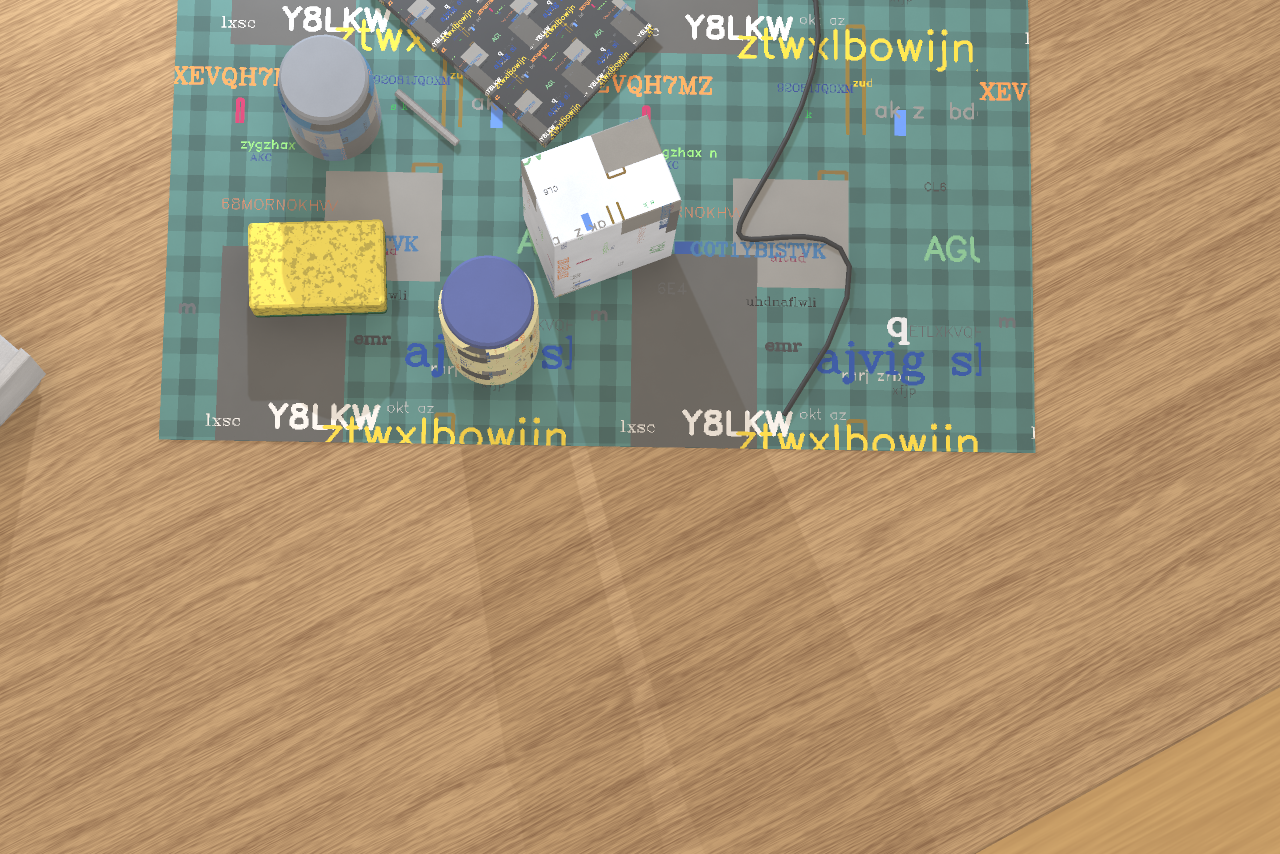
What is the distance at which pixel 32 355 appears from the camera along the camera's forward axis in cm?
184.9

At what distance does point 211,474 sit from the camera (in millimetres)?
1839

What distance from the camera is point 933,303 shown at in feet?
6.158

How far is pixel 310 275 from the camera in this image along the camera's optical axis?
183.0cm

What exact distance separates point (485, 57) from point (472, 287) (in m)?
0.244

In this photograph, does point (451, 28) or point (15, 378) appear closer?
point (15, 378)

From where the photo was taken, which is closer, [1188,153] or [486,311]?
[486,311]

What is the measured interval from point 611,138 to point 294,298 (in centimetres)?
27.5

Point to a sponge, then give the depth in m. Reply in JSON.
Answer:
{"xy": [317, 268], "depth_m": 1.831}

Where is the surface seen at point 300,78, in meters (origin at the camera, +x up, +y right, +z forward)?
(0.248, -0.241, 1.782)

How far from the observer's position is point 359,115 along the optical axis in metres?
1.799

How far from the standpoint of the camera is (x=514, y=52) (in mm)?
1889

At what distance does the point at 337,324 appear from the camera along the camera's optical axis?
1.860 meters

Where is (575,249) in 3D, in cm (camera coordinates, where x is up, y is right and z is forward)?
(12.3, -4.5, 174.0)

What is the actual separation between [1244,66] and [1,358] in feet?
3.151

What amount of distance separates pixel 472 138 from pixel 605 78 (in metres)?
0.110

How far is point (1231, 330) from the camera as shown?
1882mm
